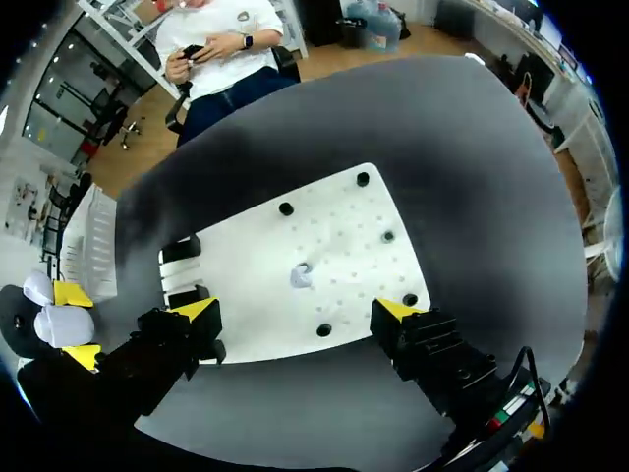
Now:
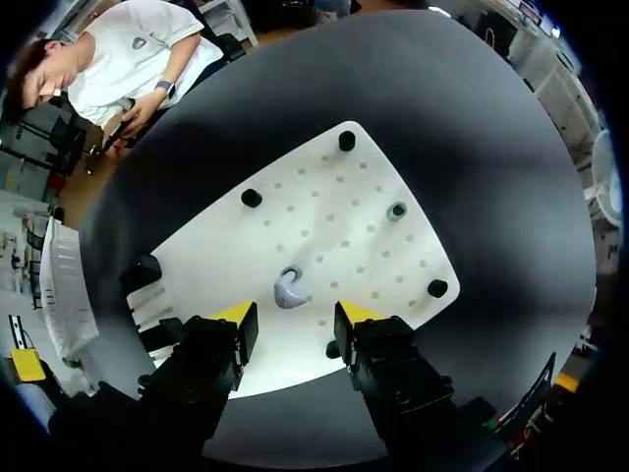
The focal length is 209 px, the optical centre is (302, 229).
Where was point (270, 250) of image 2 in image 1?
[293, 248]
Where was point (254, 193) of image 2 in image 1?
[288, 205]
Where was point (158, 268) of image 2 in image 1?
[199, 247]
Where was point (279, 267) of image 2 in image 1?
[296, 262]
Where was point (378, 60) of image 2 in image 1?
[404, 110]
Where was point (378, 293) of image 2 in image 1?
[364, 294]
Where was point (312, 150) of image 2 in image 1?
[336, 182]
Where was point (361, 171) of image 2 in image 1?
[368, 203]
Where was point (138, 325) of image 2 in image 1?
[164, 291]
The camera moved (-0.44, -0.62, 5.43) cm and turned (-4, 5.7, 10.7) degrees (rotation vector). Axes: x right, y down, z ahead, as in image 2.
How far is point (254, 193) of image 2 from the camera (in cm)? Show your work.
In image 1: (288, 205)
Lens distortion: small
Corrected for the turn = (288, 205) rotated by (4, -5.7, -10.7) degrees = (261, 195)
Parallax in x = 261 − 254 = 7 px, too small to triangulate
Depth ≈ 14.1 cm
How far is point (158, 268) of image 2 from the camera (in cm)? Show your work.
In image 1: (199, 247)
Lens distortion: too large to triangulate
Depth ≈ 15.4 cm
